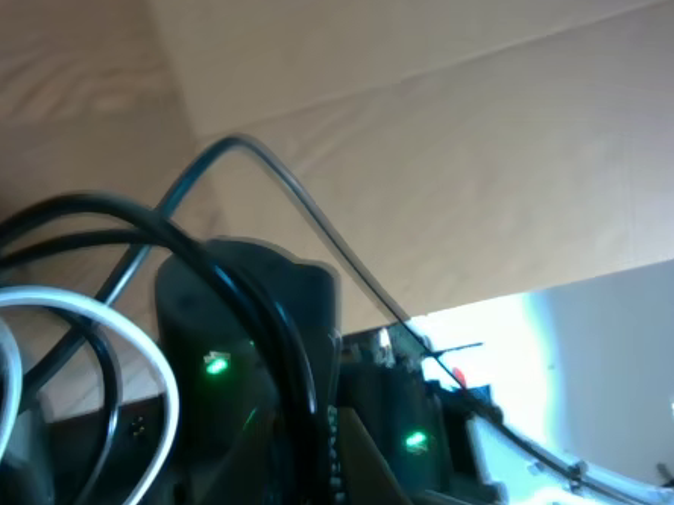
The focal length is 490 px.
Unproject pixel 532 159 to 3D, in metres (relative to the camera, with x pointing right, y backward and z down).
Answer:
(0.318, -0.831, -0.152)

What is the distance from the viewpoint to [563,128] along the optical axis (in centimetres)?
81.5

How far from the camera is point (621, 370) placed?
9.333 ft

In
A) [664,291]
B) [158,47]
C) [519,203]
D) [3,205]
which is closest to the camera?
[3,205]

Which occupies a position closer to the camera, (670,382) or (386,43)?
(386,43)

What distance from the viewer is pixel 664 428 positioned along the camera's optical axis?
295.2 centimetres

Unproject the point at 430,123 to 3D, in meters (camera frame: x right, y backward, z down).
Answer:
(0.150, -0.812, -0.209)

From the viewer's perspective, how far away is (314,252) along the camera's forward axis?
2.873 ft

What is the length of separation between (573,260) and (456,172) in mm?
262

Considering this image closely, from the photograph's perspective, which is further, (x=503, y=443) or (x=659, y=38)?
(x=659, y=38)

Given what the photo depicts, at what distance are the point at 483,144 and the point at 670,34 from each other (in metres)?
0.310

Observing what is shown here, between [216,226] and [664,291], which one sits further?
[664,291]

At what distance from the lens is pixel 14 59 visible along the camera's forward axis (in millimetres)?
428

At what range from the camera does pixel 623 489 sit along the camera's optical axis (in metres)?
0.291

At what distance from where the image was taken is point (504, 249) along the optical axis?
0.875 metres

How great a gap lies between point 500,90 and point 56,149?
0.646 metres

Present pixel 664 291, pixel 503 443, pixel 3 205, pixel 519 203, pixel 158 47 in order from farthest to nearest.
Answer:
pixel 664 291
pixel 519 203
pixel 158 47
pixel 3 205
pixel 503 443

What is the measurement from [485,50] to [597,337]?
2.464 metres

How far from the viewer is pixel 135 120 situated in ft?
2.054

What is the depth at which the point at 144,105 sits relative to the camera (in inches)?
26.00

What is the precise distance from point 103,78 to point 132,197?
146mm

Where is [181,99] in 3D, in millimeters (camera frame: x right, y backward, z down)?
(-255, -793, -250)

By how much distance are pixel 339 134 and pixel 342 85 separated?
7.6 cm
